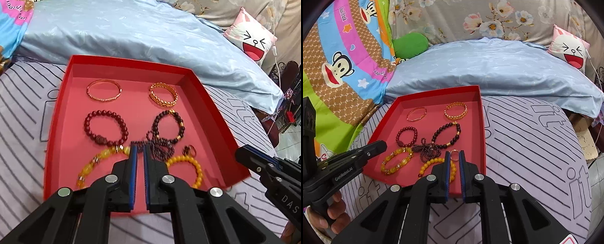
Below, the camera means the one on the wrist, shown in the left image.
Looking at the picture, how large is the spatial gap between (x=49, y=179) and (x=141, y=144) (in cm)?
12.9

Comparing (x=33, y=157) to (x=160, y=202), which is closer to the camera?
(x=160, y=202)

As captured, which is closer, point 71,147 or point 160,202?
point 160,202

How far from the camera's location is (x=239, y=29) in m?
0.839

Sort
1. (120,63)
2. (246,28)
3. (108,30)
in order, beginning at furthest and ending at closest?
1. (246,28)
2. (108,30)
3. (120,63)

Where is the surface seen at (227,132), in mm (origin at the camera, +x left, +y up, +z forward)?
(-121, -17, 218)

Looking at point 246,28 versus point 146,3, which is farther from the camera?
point 246,28

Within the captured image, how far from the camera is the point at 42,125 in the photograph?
180 millimetres

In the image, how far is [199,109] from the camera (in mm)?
283

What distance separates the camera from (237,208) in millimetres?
58

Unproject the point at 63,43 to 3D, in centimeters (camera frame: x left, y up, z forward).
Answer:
(21.2, 18.9, 29.8)

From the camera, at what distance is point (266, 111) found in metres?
0.545

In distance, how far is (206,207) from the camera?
69mm

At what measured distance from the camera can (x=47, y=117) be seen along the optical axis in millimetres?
190

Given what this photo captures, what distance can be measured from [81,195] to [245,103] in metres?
0.489

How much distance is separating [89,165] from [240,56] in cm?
87.3

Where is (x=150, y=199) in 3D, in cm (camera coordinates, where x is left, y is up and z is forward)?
(0.0, -3.9, 7.1)

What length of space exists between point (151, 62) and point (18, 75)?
268 millimetres

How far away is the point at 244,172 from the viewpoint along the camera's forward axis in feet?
0.593

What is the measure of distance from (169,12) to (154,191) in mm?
1018

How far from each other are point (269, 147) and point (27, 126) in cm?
51.4

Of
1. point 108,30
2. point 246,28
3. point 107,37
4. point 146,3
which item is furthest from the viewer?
point 246,28

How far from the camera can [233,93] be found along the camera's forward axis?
523 mm
